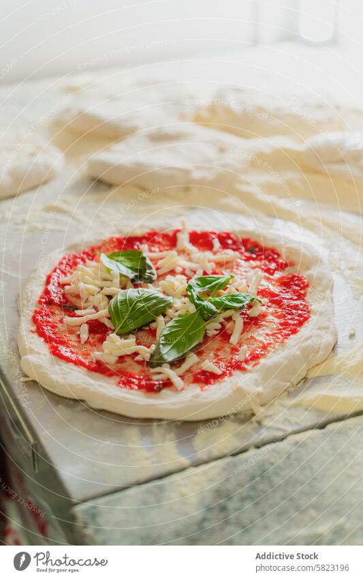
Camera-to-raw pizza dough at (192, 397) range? 90.1 cm
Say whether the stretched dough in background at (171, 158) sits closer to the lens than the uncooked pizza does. no
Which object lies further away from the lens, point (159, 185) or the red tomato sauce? point (159, 185)
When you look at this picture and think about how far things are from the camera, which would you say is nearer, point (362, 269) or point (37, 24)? point (362, 269)
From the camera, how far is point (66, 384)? 92.1 cm
